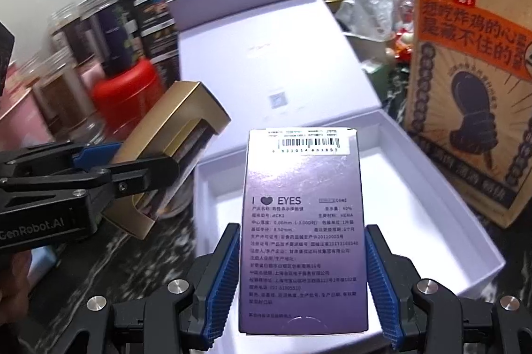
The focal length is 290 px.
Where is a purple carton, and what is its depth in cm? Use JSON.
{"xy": [302, 283], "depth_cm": 10.1}
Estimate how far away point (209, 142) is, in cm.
17.6
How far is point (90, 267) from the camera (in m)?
0.278
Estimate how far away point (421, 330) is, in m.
0.062
